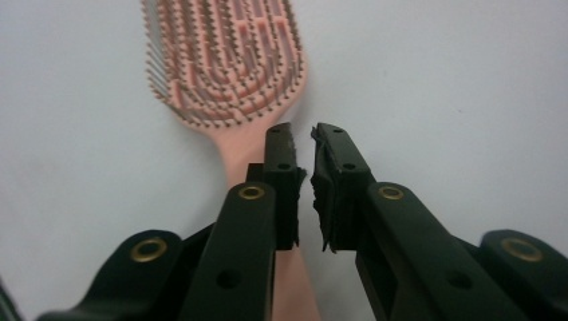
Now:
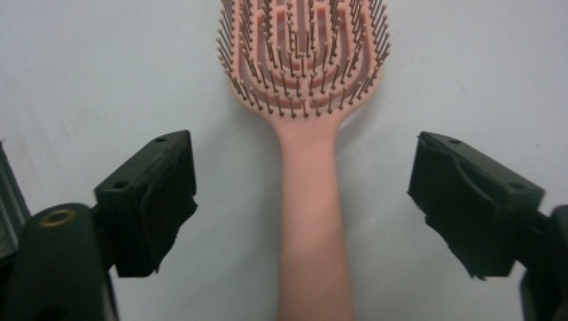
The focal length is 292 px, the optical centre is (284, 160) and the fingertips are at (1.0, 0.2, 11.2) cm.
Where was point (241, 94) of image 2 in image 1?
[181, 116]
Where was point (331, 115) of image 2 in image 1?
[262, 118]
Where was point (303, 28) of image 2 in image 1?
[227, 46]
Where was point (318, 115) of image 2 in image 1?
[250, 120]
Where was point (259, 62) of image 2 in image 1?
[193, 84]
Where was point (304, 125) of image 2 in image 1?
[238, 131]
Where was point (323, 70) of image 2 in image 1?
[251, 79]
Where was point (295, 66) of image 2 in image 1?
[225, 80]
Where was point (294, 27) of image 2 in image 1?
[219, 47]
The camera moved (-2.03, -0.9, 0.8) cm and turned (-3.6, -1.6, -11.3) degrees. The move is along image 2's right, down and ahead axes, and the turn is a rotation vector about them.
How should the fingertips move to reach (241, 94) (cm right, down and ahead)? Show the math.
In image 1: (181, 116)
Lens distortion: small
Corrected for the turn = (181, 116) rotated by (3.6, 1.6, 11.3) degrees = (201, 79)
Shift in x = 201 - 241 = -40 px
Pixels from centre = 201 - 284 = -83 px
Depth = (focal length * move right - pixels from centre * move ahead) / shift = (292 * (-2.03) - (-83) * 0.8) / (-40) = (-592.76 - (-66.4)) / (-40) = -526.36 / (-40) = 13.2 cm
Right of the camera = (x - centre x) * depth / focal length = (241 - 284) * 13.2 / 292 = -1.9 cm
Down from the camera = (y - centre y) * depth / focal length = (94 - 160) * 13.2 / 292 = -3.0 cm
From the fingertips = (right, down, depth) - fingertips = (-1.9, -3.0, 13.2) - (1.0, 0.2, 11.2) = (-2.9, -3.2, 2.0) cm
Between the fingers? no
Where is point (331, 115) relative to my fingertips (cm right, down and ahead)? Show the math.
In image 1: (262, 118)
Lens distortion: small
Corrected for the turn = (262, 118) rotated by (3.6, 1.6, 11.3) degrees = (280, 97)
Shift in x = 280 - 331 = -51 px
Pixels from centre = 280 - 284 = -4 px
Depth = (focal length * move right - pixels from centre * move ahead) / shift = (292 * (-2.03) - (-4) * 0.8) / (-51) = (-592.76 - (-3.2)) / (-51) = -589.56 / (-51) = 11.6 cm
Right of the camera = (x - centre x) * depth / focal length = (331 - 284) * 11.6 / 292 = 1.9 cm
Down from the camera = (y - centre y) * depth / focal length = (115 - 160) * 11.6 / 292 = -1.8 cm
From the fingertips = (right, down, depth) - fingertips = (1.9, -1.8, 11.6) - (1.0, 0.2, 11.2) = (0.9, -2.0, 0.4) cm
Between the fingers? maybe
